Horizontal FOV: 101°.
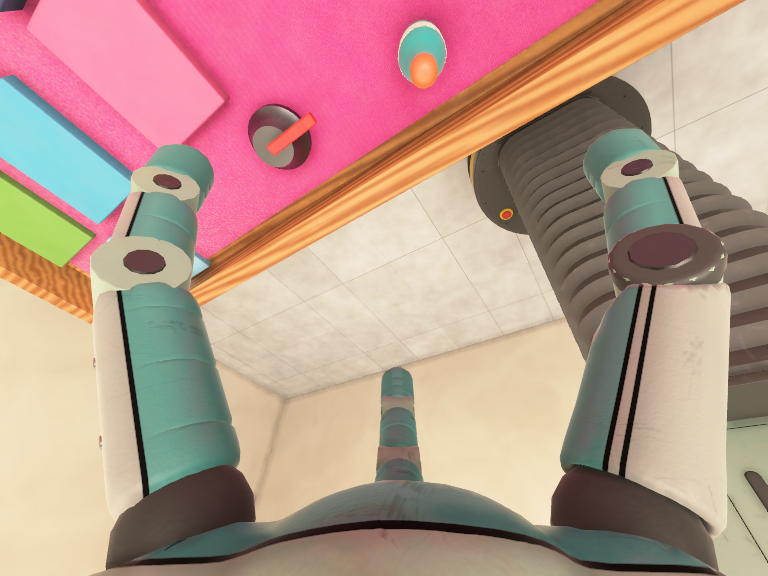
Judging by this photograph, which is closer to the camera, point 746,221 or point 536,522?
point 746,221

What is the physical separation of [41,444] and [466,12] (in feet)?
8.20

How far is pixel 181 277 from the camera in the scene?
69mm

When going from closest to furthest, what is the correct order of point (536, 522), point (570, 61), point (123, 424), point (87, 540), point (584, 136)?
point (123, 424) → point (570, 61) → point (584, 136) → point (536, 522) → point (87, 540)

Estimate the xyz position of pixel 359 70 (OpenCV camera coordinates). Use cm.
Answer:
(-3.8, -33.4, 48.8)

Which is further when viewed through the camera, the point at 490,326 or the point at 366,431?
the point at 366,431

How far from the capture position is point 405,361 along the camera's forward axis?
2.42m

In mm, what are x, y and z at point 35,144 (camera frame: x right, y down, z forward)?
(-633, -261, 578)

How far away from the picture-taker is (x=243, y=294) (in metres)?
2.00

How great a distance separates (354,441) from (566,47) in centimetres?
235.8

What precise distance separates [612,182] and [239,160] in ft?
2.13

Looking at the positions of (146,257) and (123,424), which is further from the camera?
(146,257)

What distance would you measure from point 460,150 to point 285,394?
2903mm

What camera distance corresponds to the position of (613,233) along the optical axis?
0.08 m

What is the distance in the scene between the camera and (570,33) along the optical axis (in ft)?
1.47

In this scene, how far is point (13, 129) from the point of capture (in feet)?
1.84

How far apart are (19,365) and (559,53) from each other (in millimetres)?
2568

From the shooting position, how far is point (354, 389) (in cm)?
258.3

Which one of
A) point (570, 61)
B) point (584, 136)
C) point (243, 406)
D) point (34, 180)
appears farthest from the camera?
point (243, 406)

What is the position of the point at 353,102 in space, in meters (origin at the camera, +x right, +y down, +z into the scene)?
(-0.050, -0.303, 0.519)

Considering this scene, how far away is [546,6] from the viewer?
424mm

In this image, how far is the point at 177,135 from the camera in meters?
0.55

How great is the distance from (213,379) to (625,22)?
0.58 metres
